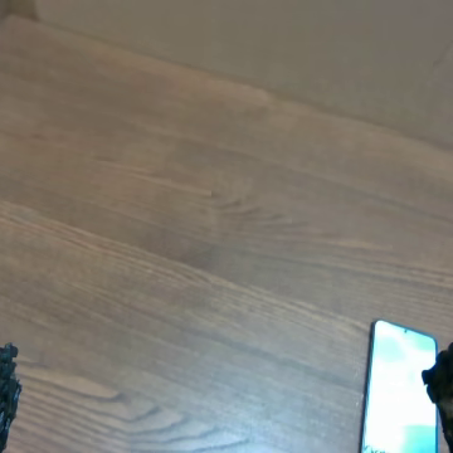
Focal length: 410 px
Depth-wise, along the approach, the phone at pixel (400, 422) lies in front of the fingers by 22.2 centimetres.
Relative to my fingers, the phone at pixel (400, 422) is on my right.
